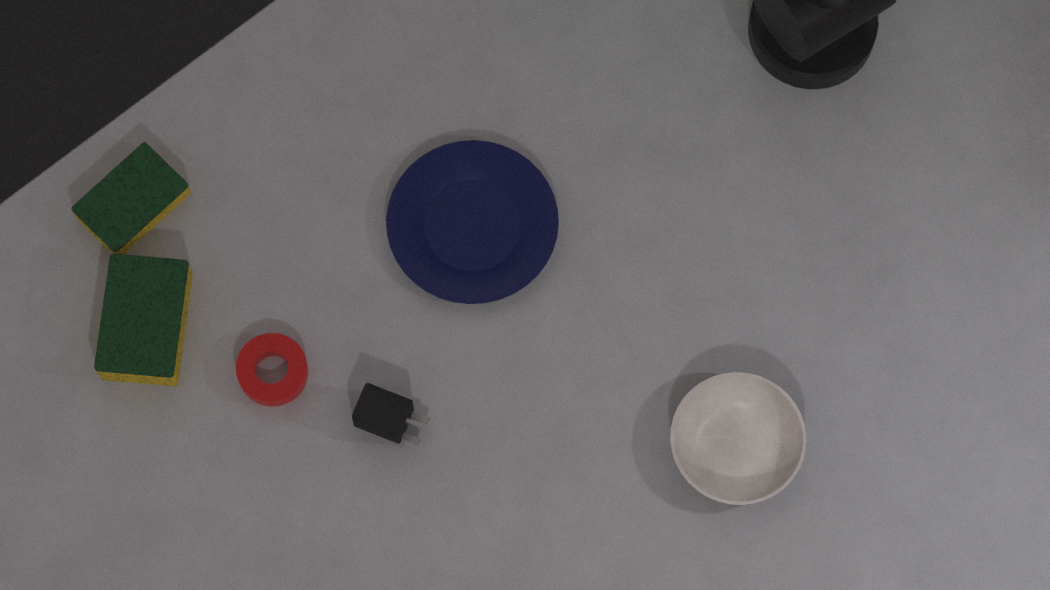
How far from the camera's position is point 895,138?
2550 mm

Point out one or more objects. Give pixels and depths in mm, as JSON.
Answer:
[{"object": "bowl", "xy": [738, 438], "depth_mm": 2461}, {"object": "charger", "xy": [387, 415], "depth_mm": 2425}]

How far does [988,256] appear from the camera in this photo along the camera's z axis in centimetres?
251.7

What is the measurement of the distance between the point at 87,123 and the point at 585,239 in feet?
3.415

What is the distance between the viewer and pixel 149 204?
2.500 m

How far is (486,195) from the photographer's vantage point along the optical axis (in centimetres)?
252.8

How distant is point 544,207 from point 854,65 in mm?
331

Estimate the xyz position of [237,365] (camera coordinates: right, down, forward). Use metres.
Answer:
(-0.269, 0.066, 2.464)

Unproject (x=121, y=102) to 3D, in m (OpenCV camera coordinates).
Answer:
(-0.514, -0.246, 3.352)

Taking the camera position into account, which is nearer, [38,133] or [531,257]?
[531,257]

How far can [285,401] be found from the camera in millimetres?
2465

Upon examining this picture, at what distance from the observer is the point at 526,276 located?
8.186 feet

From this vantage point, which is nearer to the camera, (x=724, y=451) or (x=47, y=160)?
(x=724, y=451)

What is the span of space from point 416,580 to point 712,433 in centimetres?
30.9

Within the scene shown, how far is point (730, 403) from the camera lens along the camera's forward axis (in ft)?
8.092

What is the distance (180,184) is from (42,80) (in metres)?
0.917

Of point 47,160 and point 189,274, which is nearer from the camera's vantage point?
point 189,274

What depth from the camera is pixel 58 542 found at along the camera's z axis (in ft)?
7.988
